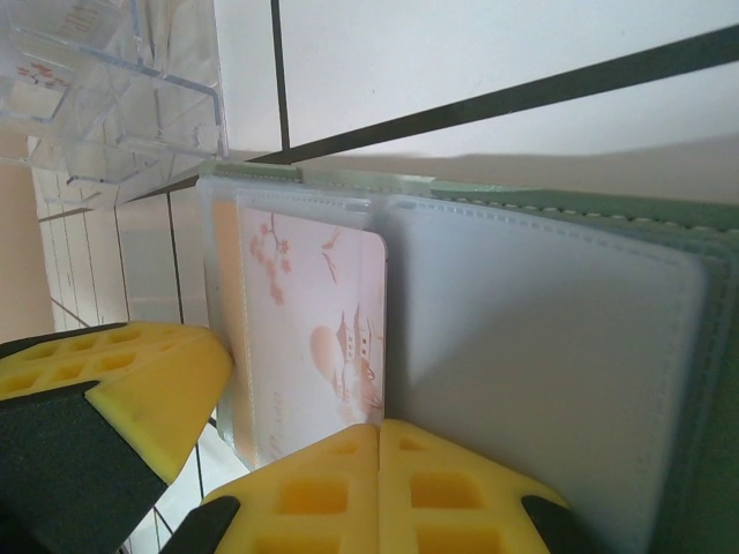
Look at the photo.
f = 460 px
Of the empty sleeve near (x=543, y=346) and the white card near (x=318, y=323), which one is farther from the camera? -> The white card is farther.
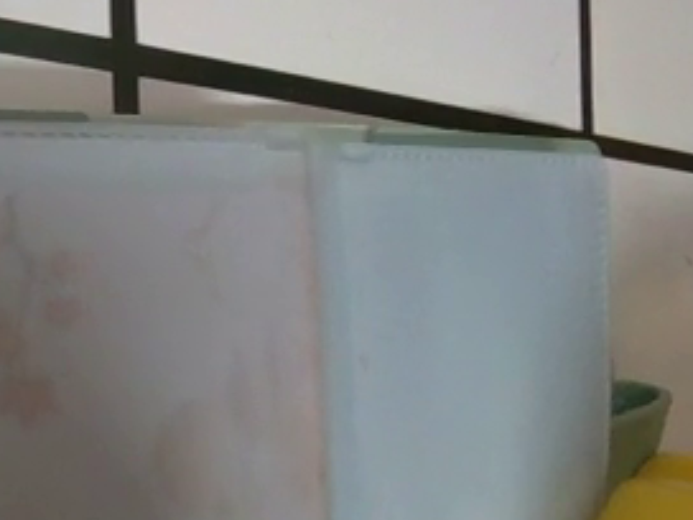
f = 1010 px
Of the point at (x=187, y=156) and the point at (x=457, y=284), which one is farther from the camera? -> The point at (x=457, y=284) is farther.
